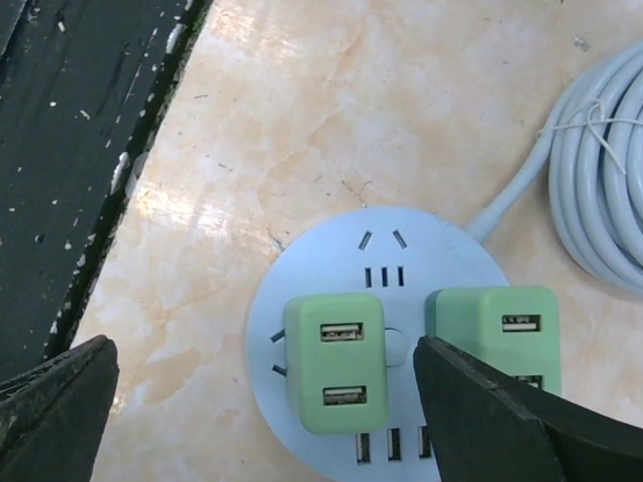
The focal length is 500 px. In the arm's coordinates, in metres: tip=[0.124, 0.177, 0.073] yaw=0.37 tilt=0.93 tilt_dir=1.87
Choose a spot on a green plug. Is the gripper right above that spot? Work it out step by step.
Green plug: at (334, 322)
Spot straight below the gripper: (260, 343)
Error right in the picture ≈ 0.018 m
Error up in the picture ≈ 0.009 m
Picture right, in the arm's axes = (cos(yaw), sin(yaw)) = (cos(0.37), sin(0.37)) = (0.932, 0.362)
Picture up, in the arm's axes = (-sin(yaw), cos(yaw)) = (-0.362, 0.932)
Move = error right × picture right + error up × picture up = 0.018 × (0.932, 0.362) + 0.009 × (-0.362, 0.932) = (0.014, 0.015) m
Goal = tip + move = (0.124, 0.177) + (0.014, 0.015) = (0.138, 0.192) m
Length of the move = √(0.014² + 0.015²) = 0.021 m
Lined up (within 0.02 m)? 0.021 ≥ 0.02, so no
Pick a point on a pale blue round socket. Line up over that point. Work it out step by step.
Pale blue round socket: at (378, 238)
Spot straight below the gripper: (260, 343)
Error right in the picture ≈ 0.045 m
Error up in the picture ≈ 0.041 m
Picture right, in the arm's axes = (cos(yaw), sin(yaw)) = (cos(0.37), sin(0.37)) = (0.932, 0.362)
Picture up, in the arm's axes = (-sin(yaw), cos(yaw)) = (-0.362, 0.932)
Move = error right × picture right + error up × picture up = 0.045 × (0.932, 0.362) + 0.041 × (-0.362, 0.932) = (0.027, 0.055) m
Goal = tip + move = (0.124, 0.177) + (0.027, 0.055) = (0.151, 0.232) m
Length of the move = √(0.027² + 0.055²) = 0.061 m
Lined up already (within 0.02 m)? 0.061 ≥ 0.02, so no
